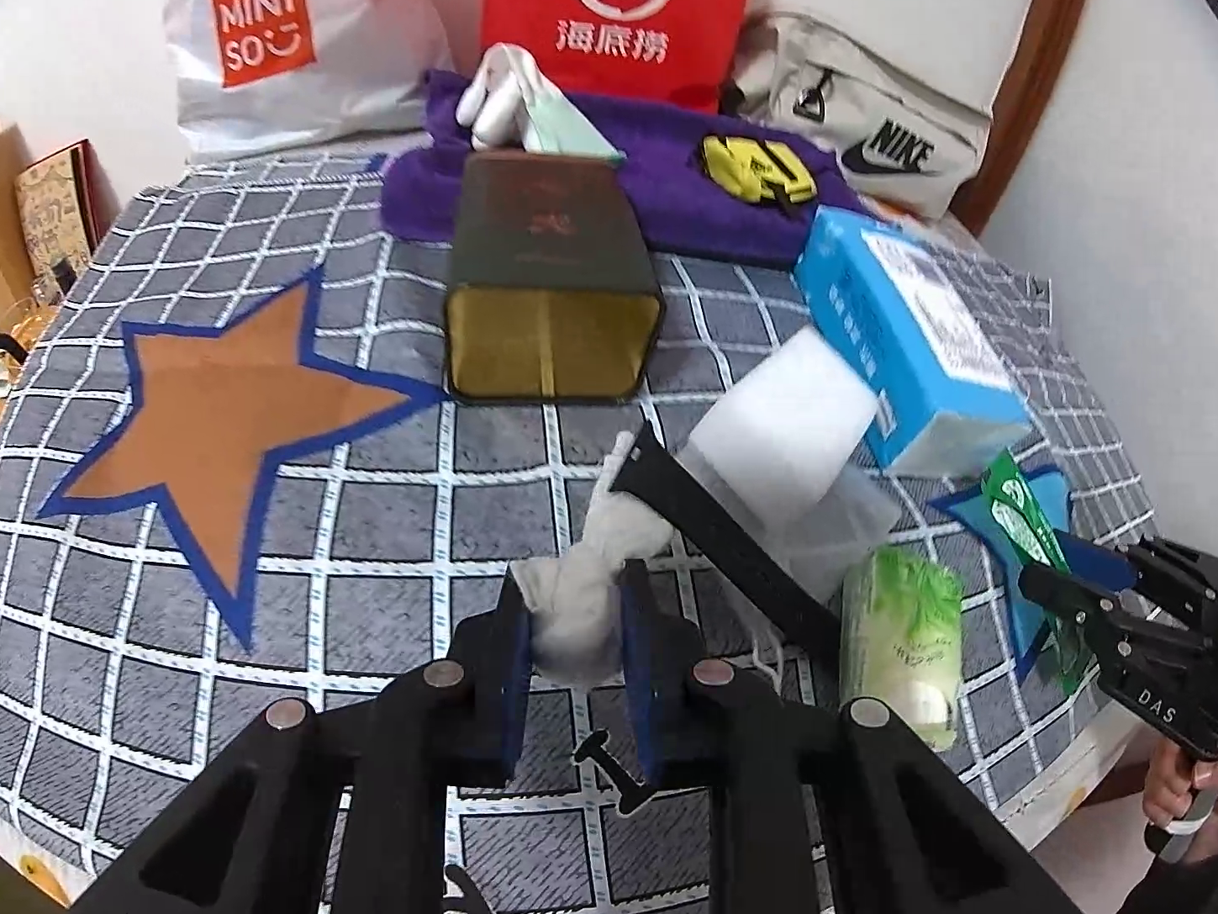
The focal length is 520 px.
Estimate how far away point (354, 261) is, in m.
0.255
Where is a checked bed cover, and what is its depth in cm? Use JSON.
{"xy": [163, 617], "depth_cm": 13.6}
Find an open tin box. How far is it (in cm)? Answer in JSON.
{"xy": [554, 298], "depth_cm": 17.2}
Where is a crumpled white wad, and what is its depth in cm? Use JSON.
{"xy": [583, 600], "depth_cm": 11.2}
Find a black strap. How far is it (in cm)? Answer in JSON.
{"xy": [718, 533], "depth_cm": 14.5}
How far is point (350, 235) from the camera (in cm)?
26.9
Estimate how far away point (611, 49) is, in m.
0.353
